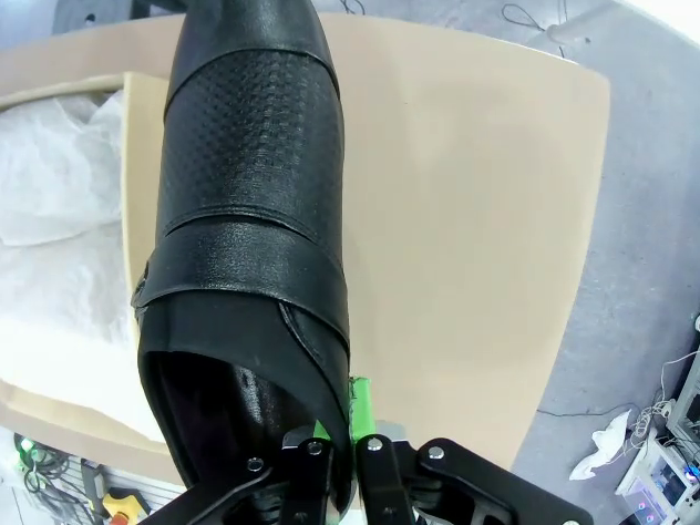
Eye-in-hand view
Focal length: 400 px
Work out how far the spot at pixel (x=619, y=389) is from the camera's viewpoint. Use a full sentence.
Relative to the camera, the spot at pixel (x=619, y=389) sits at a depth of 376 millimeters.
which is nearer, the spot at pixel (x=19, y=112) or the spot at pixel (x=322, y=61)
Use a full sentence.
Of the spot at pixel (x=19, y=112) and the spot at pixel (x=322, y=61), nearest the camera position is the spot at pixel (x=322, y=61).
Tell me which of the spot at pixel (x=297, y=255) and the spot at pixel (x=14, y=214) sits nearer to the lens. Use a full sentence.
Of the spot at pixel (x=297, y=255) and the spot at pixel (x=14, y=214), the camera is closer to the spot at pixel (x=297, y=255).
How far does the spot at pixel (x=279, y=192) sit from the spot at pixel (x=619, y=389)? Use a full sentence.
Measured in 3D, the distance from the spot at pixel (x=619, y=389) to the spot at pixel (x=279, y=192) is 455 millimeters.
